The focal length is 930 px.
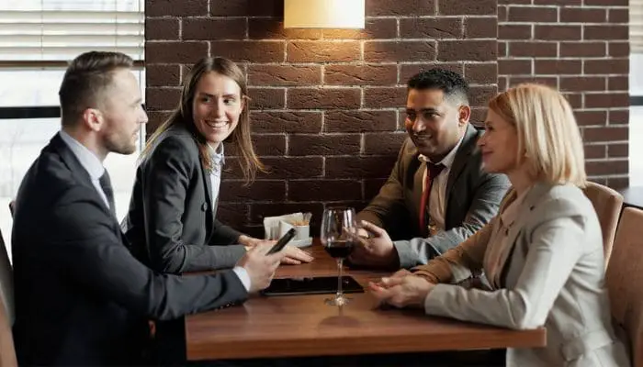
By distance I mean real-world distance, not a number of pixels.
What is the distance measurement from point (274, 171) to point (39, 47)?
124cm

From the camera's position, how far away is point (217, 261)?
2.78 m

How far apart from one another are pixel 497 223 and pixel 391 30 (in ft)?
4.95

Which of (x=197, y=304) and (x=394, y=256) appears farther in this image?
(x=394, y=256)

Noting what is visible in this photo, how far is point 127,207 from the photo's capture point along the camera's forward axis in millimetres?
4312

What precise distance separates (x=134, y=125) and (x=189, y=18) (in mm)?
1386

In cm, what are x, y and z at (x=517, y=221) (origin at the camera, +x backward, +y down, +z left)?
(-227, 9, -48)

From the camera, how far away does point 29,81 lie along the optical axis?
13.9 feet

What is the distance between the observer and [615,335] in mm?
2377

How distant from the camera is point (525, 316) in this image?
203cm

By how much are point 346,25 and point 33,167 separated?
1635mm

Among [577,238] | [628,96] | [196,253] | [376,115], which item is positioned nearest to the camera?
[577,238]

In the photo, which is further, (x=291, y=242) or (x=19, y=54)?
(x=19, y=54)

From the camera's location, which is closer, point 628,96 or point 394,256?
point 394,256

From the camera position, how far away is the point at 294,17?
11.6 feet

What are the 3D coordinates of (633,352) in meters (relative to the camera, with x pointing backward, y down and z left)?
(-2.35, 0.43, -0.78)

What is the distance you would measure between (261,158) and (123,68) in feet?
4.81

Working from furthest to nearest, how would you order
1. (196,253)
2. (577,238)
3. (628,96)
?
1. (628,96)
2. (196,253)
3. (577,238)

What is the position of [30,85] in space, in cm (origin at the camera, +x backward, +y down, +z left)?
(-425, -45, 132)

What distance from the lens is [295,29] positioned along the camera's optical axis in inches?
148

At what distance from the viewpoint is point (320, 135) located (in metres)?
3.83

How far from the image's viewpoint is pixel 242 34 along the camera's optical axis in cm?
373

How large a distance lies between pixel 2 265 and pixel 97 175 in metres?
0.48
